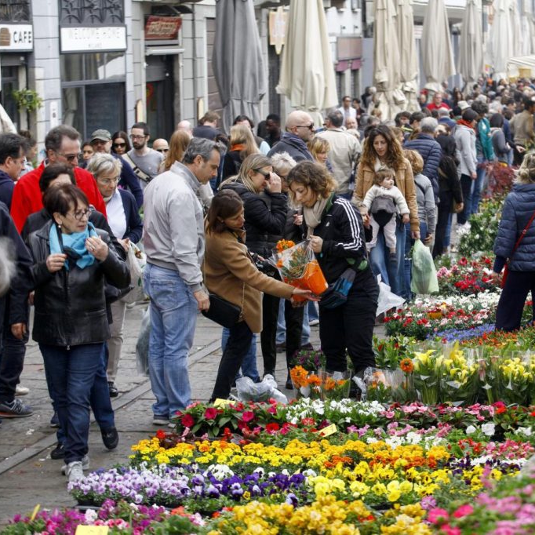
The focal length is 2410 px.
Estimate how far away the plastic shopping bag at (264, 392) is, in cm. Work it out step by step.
Opposite edges: (236, 394), (287, 397)
Physical span ≈ 33.6 cm
Span in the image = √((287 − 236)² + (397 − 394)²) = 51 px
Depth = focal length × physical span ÷ span in the image = 2410 × 33.6 ÷ 51 = 1587.8 cm
